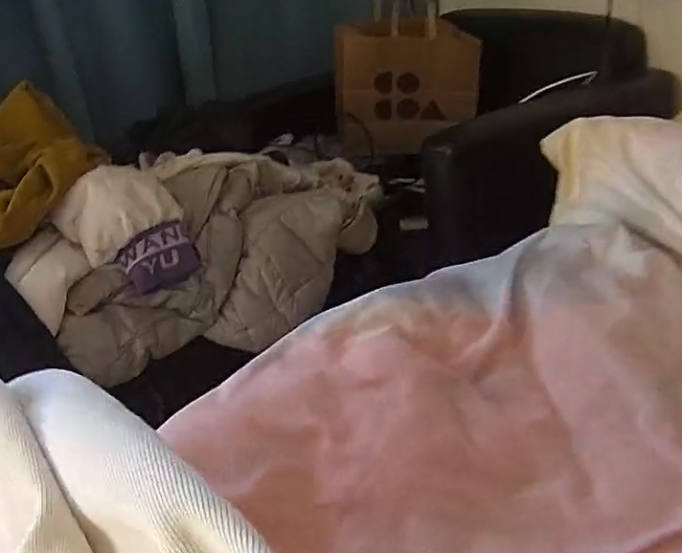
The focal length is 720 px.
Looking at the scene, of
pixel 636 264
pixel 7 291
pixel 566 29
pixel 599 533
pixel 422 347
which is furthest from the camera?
pixel 566 29

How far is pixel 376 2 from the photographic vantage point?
1537 millimetres

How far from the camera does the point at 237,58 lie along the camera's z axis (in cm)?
155.7

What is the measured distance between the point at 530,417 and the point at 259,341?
0.626m

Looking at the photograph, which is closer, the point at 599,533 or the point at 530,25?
the point at 599,533

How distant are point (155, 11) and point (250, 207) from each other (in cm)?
64.5

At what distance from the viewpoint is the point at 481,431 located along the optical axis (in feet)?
1.372

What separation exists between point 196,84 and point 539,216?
0.785 metres

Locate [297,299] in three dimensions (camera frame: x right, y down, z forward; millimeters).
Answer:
(-63, 34, 1035)

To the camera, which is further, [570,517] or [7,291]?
[7,291]

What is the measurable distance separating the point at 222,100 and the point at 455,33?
1.718 ft

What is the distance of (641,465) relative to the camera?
1.268 feet

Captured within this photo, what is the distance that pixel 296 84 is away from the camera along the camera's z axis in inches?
63.74

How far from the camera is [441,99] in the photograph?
151.7cm

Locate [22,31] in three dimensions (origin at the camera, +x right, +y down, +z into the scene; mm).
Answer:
(-595, -510, 1233)

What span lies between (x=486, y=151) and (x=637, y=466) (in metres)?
0.727

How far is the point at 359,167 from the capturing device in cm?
148.1

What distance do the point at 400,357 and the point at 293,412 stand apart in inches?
3.29

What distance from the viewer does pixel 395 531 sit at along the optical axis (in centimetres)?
36.6

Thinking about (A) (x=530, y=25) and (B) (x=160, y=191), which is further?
(A) (x=530, y=25)

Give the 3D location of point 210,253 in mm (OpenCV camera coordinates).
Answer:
(-182, -36, 991)

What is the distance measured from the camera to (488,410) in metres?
0.435

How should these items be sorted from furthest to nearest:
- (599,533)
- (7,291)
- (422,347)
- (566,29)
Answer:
1. (566,29)
2. (7,291)
3. (422,347)
4. (599,533)
